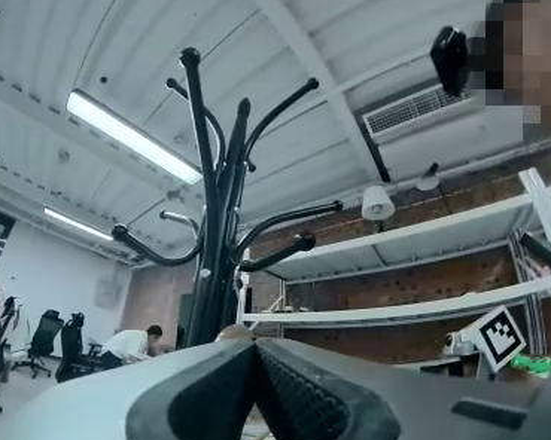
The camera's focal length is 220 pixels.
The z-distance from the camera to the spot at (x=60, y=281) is 3.226 m.
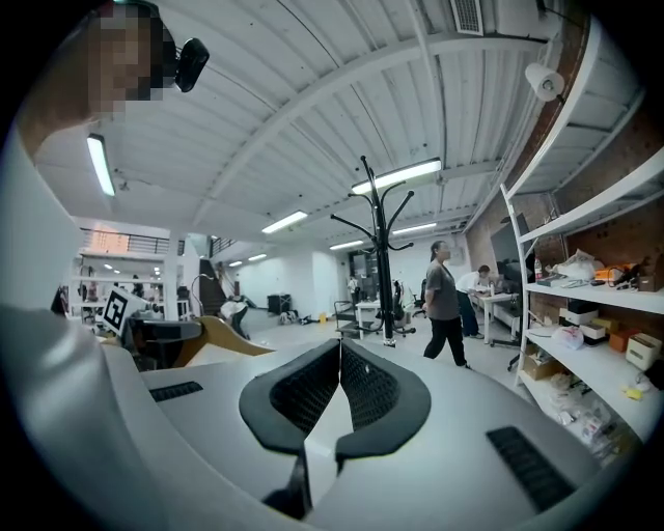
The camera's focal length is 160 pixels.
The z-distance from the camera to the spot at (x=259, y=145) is 1.320 m.
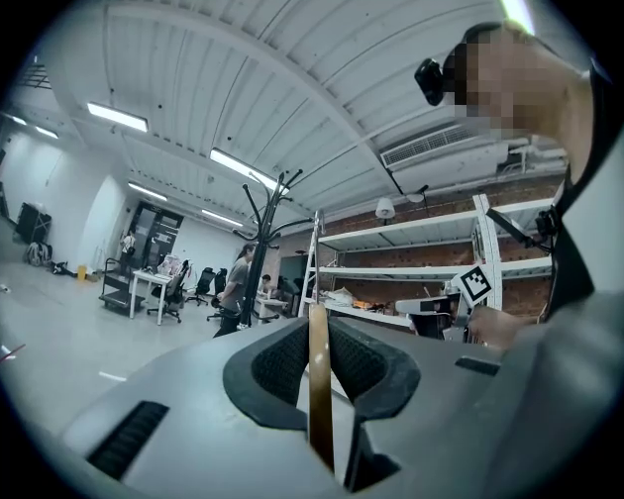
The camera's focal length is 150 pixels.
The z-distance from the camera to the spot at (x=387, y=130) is 1.298 m.
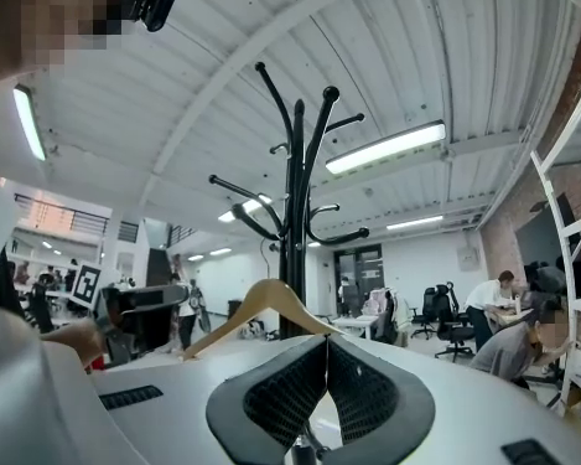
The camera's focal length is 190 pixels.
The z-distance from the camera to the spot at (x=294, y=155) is 0.384 m.
